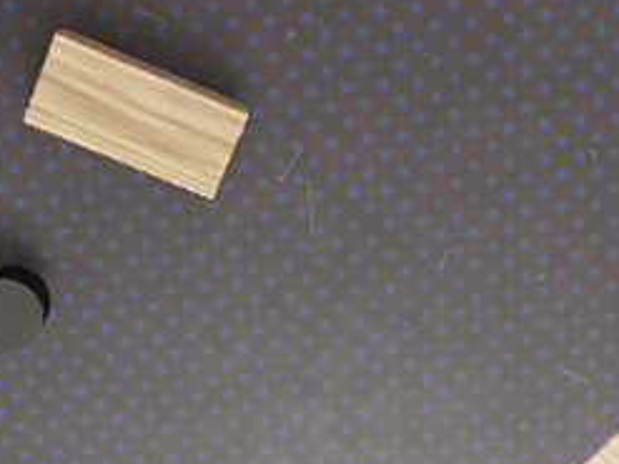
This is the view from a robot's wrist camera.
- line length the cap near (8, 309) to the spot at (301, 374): 10.2 centimeters
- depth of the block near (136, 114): 26.4 centimeters
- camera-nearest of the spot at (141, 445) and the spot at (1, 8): the spot at (1, 8)
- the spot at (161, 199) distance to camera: 29.1 centimeters
